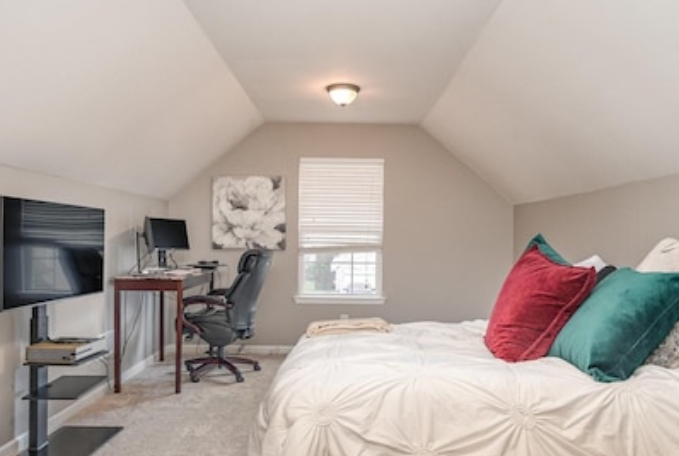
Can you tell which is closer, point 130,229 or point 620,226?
point 620,226

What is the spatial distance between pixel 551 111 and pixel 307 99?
2.04 meters

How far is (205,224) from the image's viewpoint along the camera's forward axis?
18.2 ft

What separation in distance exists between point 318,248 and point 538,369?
3782mm

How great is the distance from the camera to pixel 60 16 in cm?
222

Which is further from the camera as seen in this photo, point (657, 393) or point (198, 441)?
point (198, 441)

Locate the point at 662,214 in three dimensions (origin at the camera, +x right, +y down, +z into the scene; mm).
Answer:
(1786, -72, 3048)

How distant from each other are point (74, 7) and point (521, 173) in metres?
3.52

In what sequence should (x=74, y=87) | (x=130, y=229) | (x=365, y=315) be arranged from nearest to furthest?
(x=74, y=87) < (x=130, y=229) < (x=365, y=315)

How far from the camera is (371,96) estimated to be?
4423 millimetres

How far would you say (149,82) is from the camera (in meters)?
3.22

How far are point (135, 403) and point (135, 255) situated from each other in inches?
52.5

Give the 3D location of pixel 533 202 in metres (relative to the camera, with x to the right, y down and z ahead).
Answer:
(1.76, -0.23, 5.03)

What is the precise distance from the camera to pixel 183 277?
4.28 m

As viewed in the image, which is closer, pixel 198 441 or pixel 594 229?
pixel 198 441

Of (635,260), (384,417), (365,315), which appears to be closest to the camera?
(384,417)

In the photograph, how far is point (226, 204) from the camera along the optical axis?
18.2 feet

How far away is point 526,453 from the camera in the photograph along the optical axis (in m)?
1.72

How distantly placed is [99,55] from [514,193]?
12.5ft

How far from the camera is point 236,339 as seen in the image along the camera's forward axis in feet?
15.0

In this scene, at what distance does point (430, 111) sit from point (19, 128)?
10.6 ft

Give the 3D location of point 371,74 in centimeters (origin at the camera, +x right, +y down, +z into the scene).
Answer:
(22, -104, 382)

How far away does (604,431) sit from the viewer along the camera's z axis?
172cm
